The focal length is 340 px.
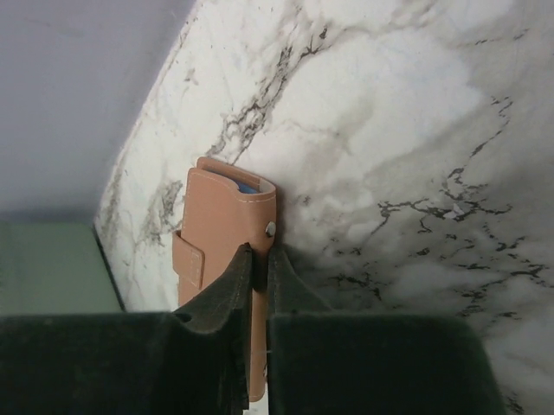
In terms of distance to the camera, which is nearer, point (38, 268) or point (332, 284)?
point (332, 284)

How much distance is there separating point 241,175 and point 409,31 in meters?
0.09

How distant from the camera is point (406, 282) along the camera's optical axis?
0.347 ft

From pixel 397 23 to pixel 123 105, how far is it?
0.23 meters

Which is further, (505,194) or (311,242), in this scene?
(311,242)

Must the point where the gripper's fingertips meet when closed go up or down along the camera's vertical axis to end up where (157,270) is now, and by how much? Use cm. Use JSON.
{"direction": "down", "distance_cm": 3.0}

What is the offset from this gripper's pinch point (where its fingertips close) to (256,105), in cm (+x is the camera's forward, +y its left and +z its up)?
(0.5, 0.5, 6.7)

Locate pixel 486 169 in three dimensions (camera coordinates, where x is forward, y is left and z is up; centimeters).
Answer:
(8.5, -5.2, 1.0)

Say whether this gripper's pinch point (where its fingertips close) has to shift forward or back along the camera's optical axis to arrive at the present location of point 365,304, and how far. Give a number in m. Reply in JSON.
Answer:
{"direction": "back", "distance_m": 0.030}

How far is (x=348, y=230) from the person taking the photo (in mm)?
121

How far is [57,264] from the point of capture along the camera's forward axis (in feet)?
1.23

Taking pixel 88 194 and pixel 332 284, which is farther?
pixel 88 194

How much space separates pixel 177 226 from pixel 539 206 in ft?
0.68

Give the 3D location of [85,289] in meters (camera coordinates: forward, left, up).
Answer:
(0.366, 0.212, -0.086)

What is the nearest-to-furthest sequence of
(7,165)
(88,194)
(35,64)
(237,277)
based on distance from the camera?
1. (237,277)
2. (35,64)
3. (7,165)
4. (88,194)

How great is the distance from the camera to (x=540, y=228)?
7.8 centimetres

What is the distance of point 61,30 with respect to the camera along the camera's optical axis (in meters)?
0.19

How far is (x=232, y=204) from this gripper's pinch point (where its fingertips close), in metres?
0.03

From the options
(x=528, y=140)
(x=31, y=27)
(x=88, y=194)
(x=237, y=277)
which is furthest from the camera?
(x=88, y=194)

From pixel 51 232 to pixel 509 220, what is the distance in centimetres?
46.4

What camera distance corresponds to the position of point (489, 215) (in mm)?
86

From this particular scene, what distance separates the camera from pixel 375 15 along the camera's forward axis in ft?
0.34

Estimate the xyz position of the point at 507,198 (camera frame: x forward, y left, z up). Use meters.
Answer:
(0.082, -0.056, 0.003)

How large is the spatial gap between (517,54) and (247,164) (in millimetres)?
113

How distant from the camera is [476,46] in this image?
3.30 inches

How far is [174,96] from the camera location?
0.22 m

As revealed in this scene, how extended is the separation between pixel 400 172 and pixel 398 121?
15 millimetres
